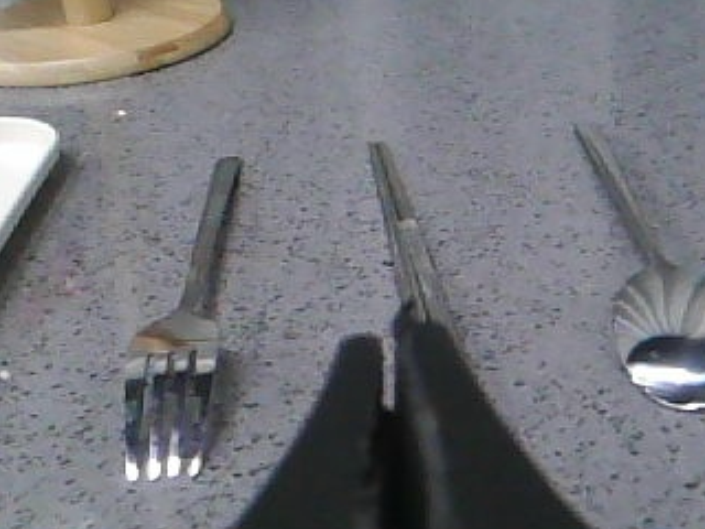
[request] If the spoon at pixel (688, 342) were pushed straight away from the fork at pixel (170, 369), which way would it move from the camera's view, right or left?
[reply] right
[request] When shrinking the frame from the left edge only, which survives the crop longest, the fork at pixel (170, 369) or the spoon at pixel (688, 342)?
[reply] the spoon
